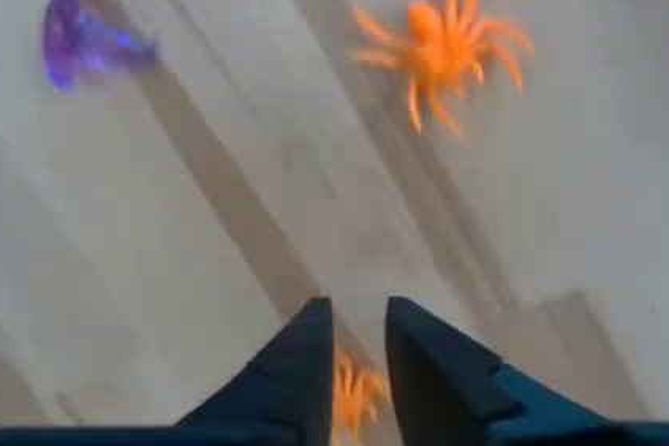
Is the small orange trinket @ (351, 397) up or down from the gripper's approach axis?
Down.
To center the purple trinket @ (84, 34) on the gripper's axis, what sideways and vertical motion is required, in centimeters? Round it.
Left by 7 centimeters; up by 6 centimeters.
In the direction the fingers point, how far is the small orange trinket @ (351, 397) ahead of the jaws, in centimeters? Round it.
2 centimeters.
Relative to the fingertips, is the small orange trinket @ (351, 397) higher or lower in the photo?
Lower.
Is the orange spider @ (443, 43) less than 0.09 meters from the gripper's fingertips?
Yes.
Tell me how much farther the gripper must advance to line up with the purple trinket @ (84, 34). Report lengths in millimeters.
34 millimeters.
